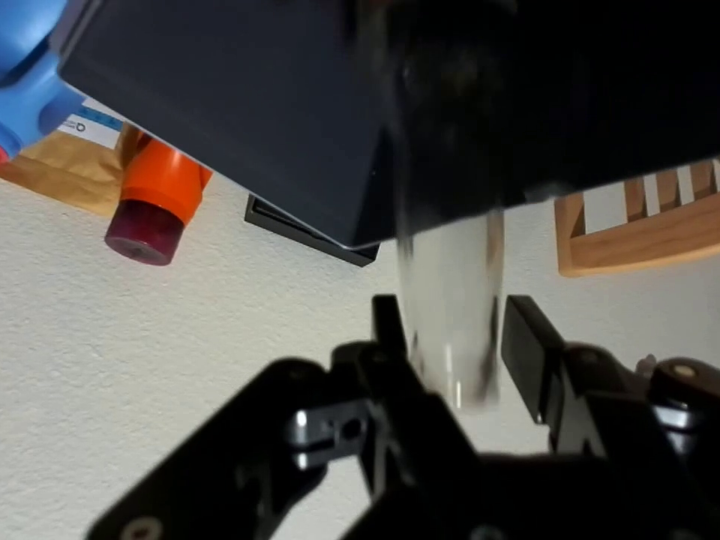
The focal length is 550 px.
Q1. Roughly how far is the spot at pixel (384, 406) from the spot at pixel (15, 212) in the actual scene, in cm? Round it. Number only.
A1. 70

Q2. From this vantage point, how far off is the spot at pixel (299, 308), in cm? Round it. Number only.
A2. 80

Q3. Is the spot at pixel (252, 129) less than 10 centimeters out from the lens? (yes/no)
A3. No.

